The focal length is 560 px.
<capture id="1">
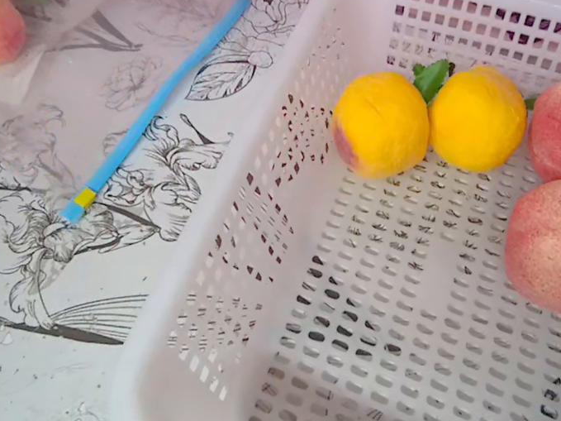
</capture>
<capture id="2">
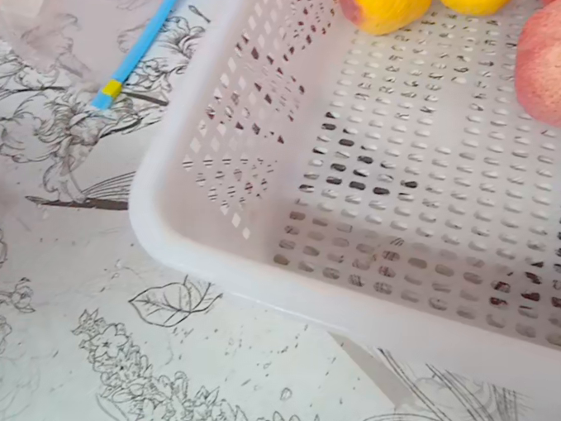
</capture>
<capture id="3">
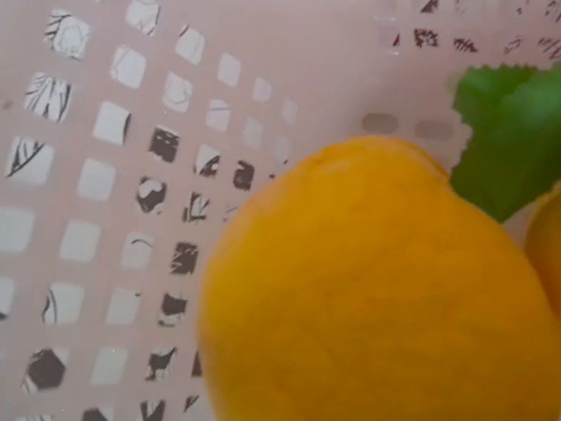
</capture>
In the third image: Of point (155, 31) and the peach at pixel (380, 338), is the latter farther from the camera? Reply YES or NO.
NO.

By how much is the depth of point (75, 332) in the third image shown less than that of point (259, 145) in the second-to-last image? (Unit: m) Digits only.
0.237

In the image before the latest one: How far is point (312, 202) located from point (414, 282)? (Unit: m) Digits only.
0.080

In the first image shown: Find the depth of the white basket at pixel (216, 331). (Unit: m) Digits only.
0.324

